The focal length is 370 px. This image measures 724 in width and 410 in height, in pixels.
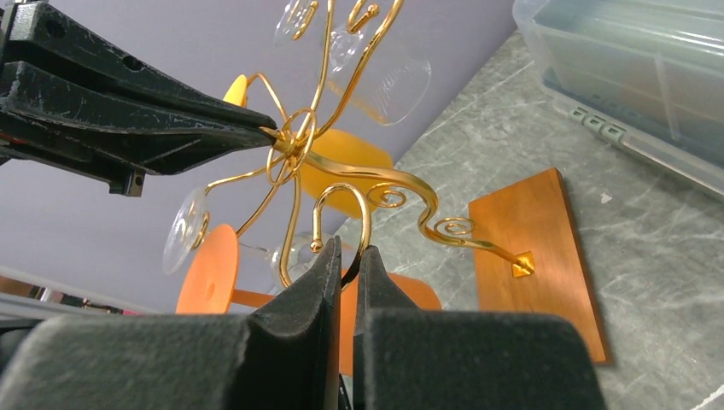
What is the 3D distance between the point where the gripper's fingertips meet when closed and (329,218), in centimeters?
60.1

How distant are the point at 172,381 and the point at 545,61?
38.8 centimetres

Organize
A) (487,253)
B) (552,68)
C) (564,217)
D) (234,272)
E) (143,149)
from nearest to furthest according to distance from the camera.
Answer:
(234,272), (143,149), (552,68), (564,217), (487,253)

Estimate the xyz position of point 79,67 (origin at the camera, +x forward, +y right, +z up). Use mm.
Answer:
(177, -140, 65)

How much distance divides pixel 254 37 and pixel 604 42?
1.440 ft

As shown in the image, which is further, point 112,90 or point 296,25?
point 296,25

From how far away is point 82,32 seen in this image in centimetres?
17.9

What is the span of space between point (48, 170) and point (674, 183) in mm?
813

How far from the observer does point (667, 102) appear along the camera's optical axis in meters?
0.242

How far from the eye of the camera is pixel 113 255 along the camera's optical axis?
667 millimetres

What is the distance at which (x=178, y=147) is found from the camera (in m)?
0.226

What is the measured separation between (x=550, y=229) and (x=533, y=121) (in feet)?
0.573

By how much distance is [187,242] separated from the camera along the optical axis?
0.260m

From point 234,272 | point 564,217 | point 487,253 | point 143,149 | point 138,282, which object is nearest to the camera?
point 234,272

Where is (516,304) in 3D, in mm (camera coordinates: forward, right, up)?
(404, 162, -111)

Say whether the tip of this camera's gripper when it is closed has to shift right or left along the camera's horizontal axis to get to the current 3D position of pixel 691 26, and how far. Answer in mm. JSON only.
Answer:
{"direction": "right", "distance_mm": 187}

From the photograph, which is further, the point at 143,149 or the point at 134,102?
the point at 143,149

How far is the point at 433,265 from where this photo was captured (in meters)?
0.533

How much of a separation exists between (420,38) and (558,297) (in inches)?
17.35

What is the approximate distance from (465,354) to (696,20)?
273mm

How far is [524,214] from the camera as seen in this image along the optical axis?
44.2 cm

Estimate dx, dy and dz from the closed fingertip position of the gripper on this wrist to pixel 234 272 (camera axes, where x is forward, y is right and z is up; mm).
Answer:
(39, -63, -16)

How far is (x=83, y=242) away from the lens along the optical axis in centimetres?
63.7

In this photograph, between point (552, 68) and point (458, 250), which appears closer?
point (552, 68)

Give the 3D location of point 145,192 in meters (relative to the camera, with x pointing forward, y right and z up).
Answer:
(0.616, -0.373, 0.018)

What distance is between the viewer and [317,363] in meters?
0.057

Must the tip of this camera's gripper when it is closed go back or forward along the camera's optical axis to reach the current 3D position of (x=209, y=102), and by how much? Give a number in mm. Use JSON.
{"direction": "forward", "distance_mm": 63}
